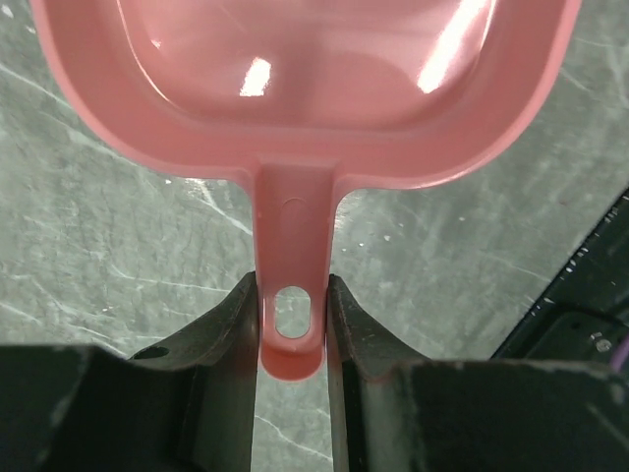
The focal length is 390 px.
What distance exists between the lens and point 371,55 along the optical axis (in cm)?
14.4

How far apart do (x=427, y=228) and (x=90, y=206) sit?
189mm

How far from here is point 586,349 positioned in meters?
0.268

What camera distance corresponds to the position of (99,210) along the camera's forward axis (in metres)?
0.210

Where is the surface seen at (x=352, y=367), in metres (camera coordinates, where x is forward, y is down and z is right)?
(0.065, 0.022, 0.007)

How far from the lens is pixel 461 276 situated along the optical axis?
0.800 feet

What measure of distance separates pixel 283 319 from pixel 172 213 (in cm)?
9.8

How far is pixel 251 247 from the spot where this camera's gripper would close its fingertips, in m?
0.083

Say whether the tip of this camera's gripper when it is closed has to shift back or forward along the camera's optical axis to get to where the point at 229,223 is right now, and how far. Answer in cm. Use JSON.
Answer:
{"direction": "forward", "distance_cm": 6.9}

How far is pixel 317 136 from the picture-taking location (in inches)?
5.66

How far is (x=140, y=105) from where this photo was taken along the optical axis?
13.3cm

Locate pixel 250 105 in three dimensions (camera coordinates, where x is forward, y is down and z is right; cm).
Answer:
(14.9, -5.2, -2.5)

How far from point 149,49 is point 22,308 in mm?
194

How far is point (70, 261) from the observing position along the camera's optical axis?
0.225 meters

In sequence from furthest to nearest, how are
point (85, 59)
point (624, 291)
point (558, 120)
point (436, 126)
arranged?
point (624, 291)
point (558, 120)
point (436, 126)
point (85, 59)

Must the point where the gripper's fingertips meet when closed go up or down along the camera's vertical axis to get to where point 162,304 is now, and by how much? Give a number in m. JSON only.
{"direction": "down", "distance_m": 0.024}

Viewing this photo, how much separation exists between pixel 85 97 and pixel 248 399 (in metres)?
0.097

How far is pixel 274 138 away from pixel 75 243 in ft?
0.495

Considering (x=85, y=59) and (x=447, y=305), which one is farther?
(x=447, y=305)

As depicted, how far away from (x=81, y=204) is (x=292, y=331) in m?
0.148

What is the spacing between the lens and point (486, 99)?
4.92 inches

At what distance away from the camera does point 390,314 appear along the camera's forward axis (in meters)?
0.256

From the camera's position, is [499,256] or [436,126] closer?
[436,126]

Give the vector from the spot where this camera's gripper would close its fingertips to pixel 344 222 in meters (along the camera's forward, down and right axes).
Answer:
(0.072, -0.027, 0.024)

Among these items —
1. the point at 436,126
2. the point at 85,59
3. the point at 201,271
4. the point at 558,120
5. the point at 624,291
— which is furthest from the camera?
the point at 624,291

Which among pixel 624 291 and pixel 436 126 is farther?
pixel 624 291

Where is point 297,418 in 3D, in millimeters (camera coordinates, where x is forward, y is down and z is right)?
(305, 143, -13)
